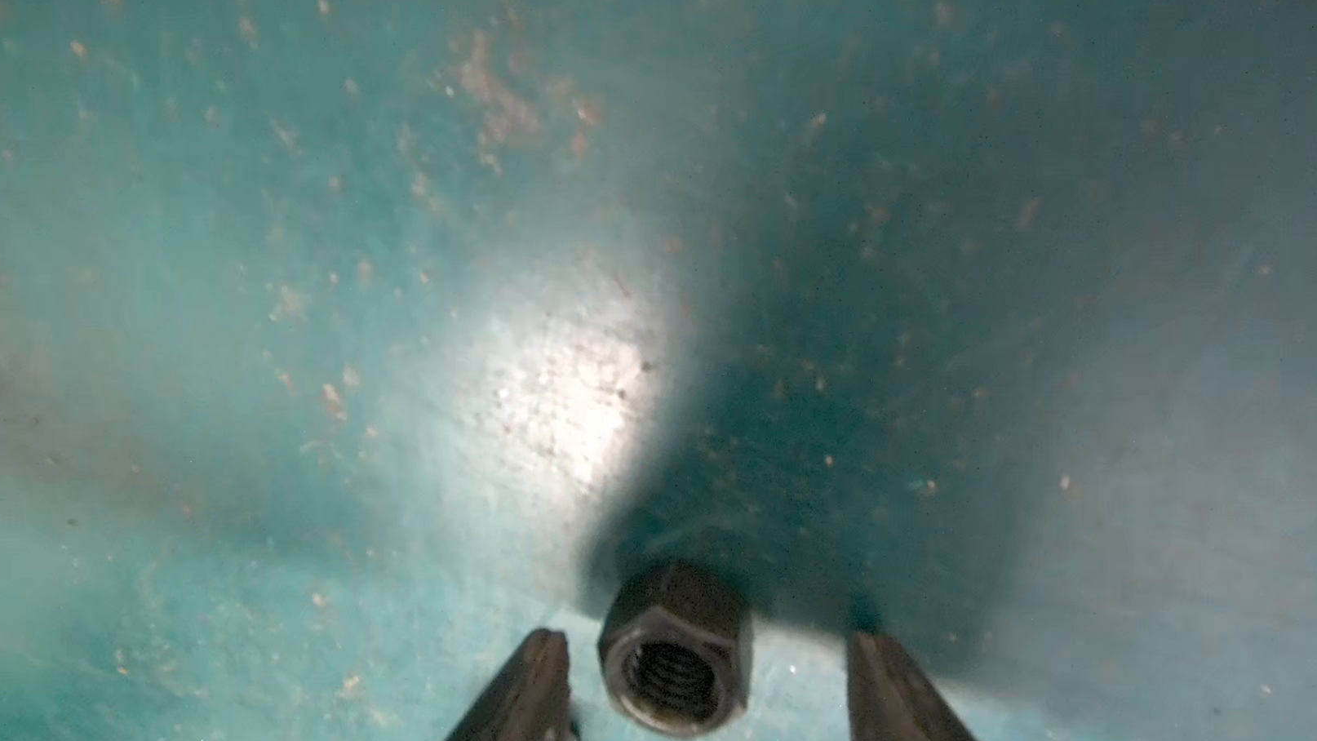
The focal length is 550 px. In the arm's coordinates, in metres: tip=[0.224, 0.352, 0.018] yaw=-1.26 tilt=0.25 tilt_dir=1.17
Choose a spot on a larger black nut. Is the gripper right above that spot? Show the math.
Larger black nut: at (676, 631)
Going straight down, the gripper lands at: (699, 666)
Offset right in the image ~ -0.003 m
Offset up in the image ~ 0.011 m
Image right, in the arm's axes = (cos(yaw), sin(yaw)) = (cos(-1.26), sin(-1.26)) = (0.306, -0.952)
Image up, in the arm's axes = (-sin(yaw), cos(yaw)) = (0.952, 0.306)
Move = offset right * image right + offset up * image up = -0.003 * (0.306, -0.952) + 0.011 * (0.952, 0.306) = (0.010, 0.006) m
Goal = tip + move = (0.224, 0.352) + (0.010, 0.006) = (0.234, 0.358) m
Distance to move = sqrt(0.010**2 + 0.006**2) = 0.012 m
Lined up (within 0.02 m)? 0.012 < 0.02, so yes
